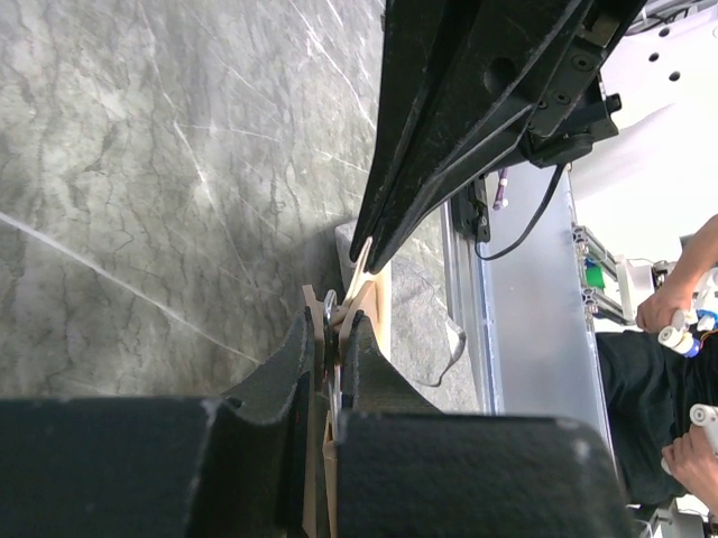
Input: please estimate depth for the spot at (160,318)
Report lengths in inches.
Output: Approx. 7.6 in
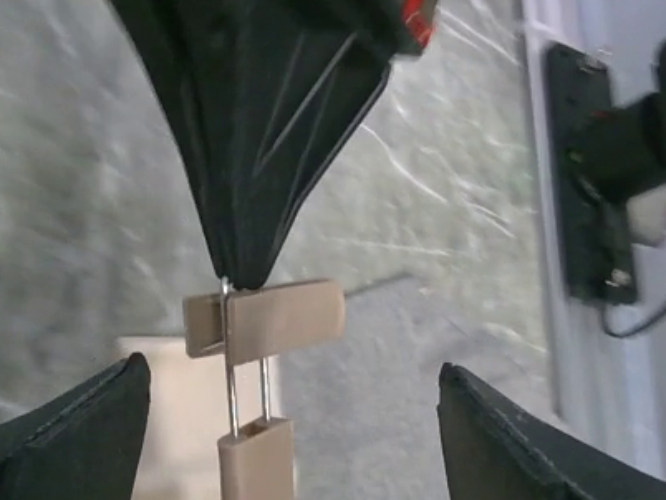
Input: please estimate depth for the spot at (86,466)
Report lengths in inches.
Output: Approx. 4.2 in
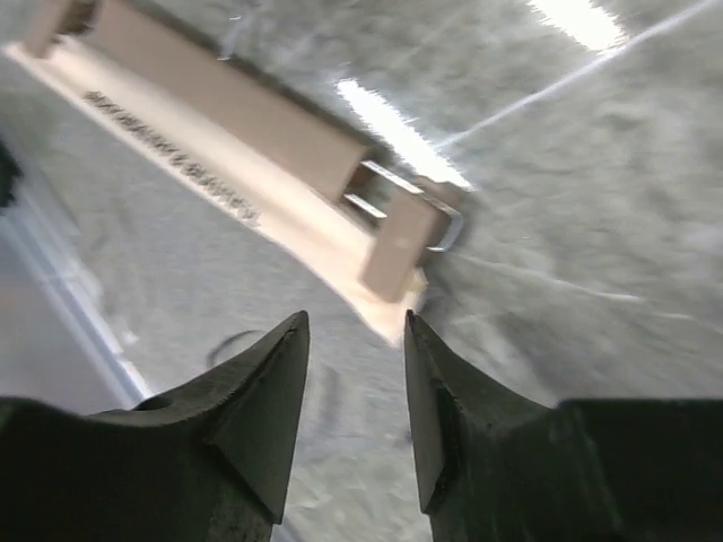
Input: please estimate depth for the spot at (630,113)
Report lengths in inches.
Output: Approx. 5.9 in
